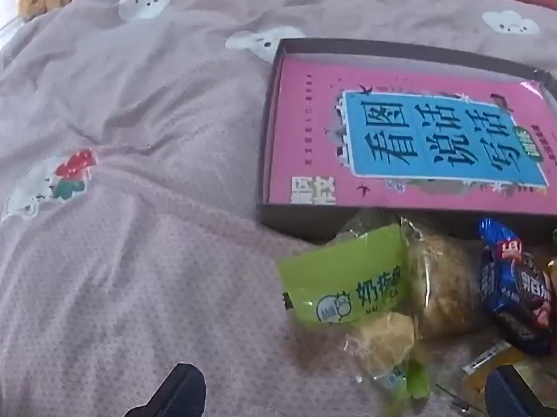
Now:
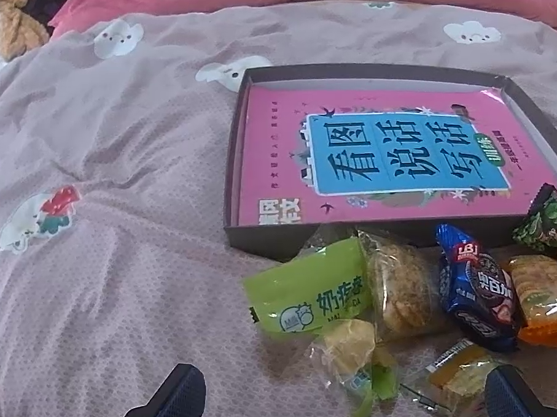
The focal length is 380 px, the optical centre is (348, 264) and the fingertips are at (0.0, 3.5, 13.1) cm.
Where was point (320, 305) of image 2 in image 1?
[359, 295]
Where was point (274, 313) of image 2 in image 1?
[310, 301]
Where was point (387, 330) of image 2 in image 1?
[428, 326]
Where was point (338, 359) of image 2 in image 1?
[373, 354]
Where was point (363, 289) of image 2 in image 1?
[401, 280]
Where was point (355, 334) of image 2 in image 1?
[393, 329]
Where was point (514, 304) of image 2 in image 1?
[552, 307]
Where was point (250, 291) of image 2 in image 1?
[285, 275]
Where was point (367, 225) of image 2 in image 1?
[406, 213]
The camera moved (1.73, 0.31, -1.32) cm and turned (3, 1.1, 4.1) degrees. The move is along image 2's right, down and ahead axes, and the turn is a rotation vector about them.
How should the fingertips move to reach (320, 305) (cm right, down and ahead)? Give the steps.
Same point in image 1: (359, 295)
Lens distortion: small
Corrected for the turn = (359, 295) rotated by (-3, -1.1, -4.1) degrees = (355, 314)
Parallax in x = 355 - 320 = 35 px
Pixels from centre = 355 - 348 = 7 px
Depth = (focal length * move right - pixels from centre * move ahead) / parallax = (380 * 1.73 - 7 * (-1.32)) / 35 = (657.4 - (-9.24)) / 35 = 666.64 / 35 = 19.0 cm
Right of the camera = (x - centre x) * depth / focal length = (320 - 348) * 19.0 / 380 = -1.4 cm
Down from the camera = (y - centre y) * depth / focal length = (305 - 264) * 19.0 / 380 = 2.0 cm
Offset = (right, down, depth) - fingertips = (-1.4, 2.0, 19.0) - (0.0, 3.5, 13.1) = (-1.4, -1.5, 5.9) cm
Between the fingers? no
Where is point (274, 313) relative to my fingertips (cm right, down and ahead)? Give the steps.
Same point in image 1: (310, 301)
Lens distortion: small
Corrected for the turn = (310, 301) rotated by (-3, -1.1, -4.1) degrees = (306, 324)
Parallax in x = 306 - 274 = 32 px
Pixels from centre = 306 - 348 = -42 px
Depth = (focal length * move right - pixels from centre * move ahead) / parallax = (380 * 1.73 - (-42) * (-1.32)) / 32 = (657.4 - 55.44) / 32 = 601.96 / 32 = 18.8 cm
Right of the camera ~ -3.8 cm
Down from the camera ~ 2.5 cm
Offset = (right, down, depth) - fingertips = (-3.8, 2.5, 18.8) - (0.0, 3.5, 13.1) = (-3.8, -1.0, 5.7) cm
Between the fingers? no
